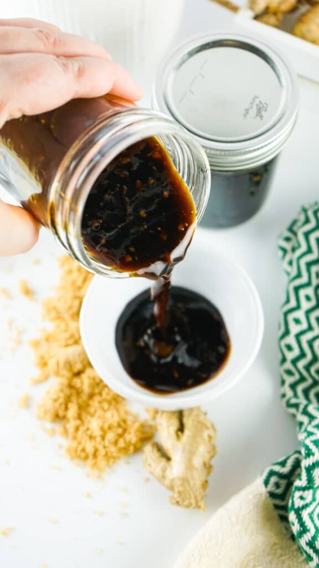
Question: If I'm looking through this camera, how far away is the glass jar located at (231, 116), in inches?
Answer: 23.8 in

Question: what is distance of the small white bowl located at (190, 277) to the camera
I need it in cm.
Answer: 63.7 cm

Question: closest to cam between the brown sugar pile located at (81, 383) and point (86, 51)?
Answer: point (86, 51)

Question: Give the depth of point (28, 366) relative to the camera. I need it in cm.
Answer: 64.7 cm

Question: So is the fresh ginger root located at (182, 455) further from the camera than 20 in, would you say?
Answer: yes

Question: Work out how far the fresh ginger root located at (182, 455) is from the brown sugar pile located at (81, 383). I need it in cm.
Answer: 7.9 cm

